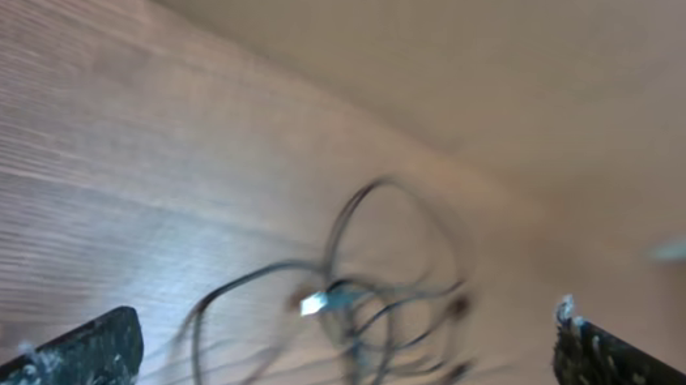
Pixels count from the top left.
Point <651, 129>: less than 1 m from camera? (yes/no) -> Yes.
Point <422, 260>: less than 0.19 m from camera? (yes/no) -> No.
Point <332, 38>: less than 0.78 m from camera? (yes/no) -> Yes.
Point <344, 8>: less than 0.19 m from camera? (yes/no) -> No.
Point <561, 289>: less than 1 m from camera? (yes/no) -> Yes.
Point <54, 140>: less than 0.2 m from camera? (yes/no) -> No.
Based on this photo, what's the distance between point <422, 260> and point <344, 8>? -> Around 0.256 m.
